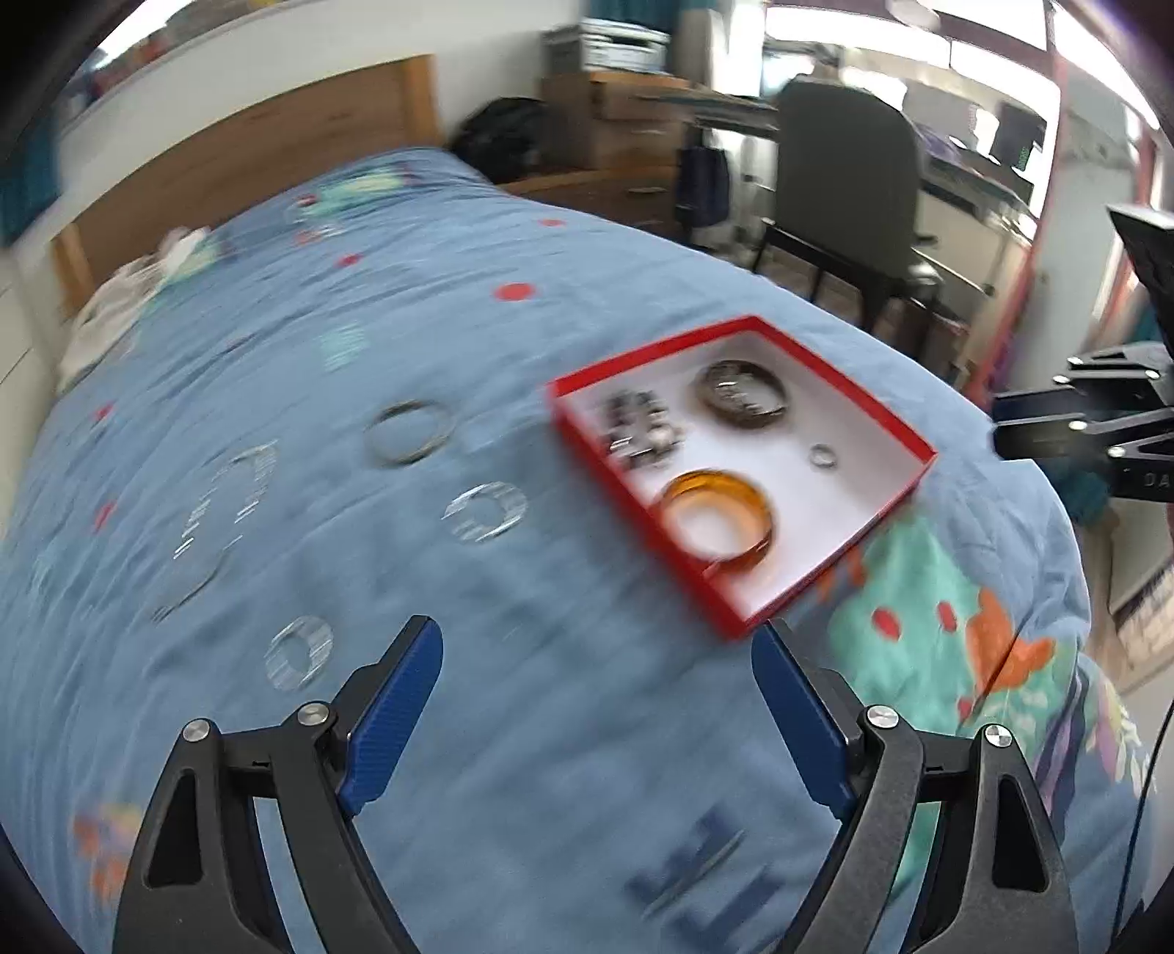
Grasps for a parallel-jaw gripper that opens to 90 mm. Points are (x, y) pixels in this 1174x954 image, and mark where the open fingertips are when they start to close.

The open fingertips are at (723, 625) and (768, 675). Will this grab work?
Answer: No

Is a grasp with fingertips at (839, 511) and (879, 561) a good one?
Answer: Yes

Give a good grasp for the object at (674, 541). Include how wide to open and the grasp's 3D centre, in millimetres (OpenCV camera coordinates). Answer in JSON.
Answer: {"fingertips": [[824, 530], [864, 569]], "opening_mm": 35, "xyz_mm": [150, 30, 242]}

